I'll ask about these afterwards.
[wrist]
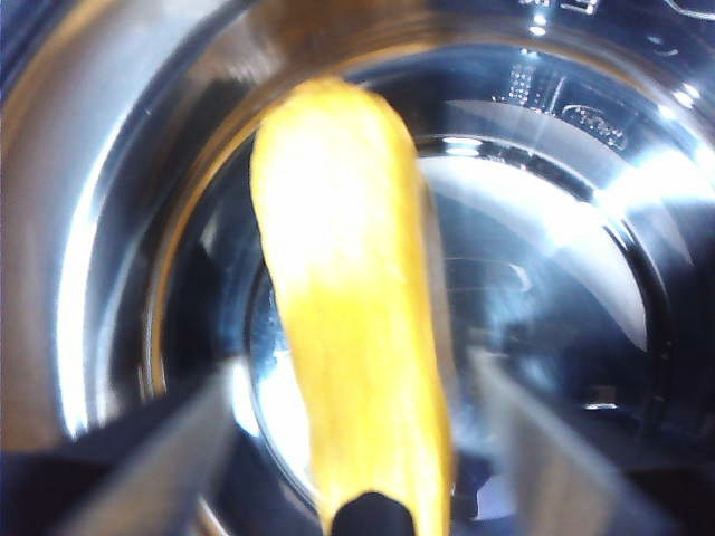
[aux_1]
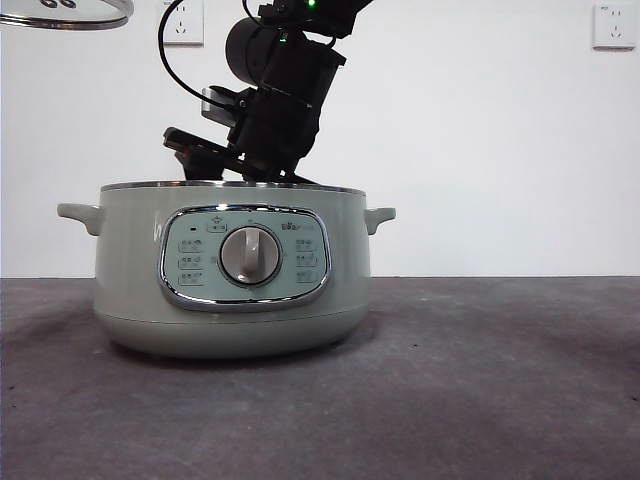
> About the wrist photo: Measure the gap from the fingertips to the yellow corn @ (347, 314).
Approx. 1.5 inches
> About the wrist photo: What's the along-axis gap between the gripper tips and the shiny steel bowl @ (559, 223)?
Approx. 1.8 inches
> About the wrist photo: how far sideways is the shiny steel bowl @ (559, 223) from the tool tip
2.5 inches right
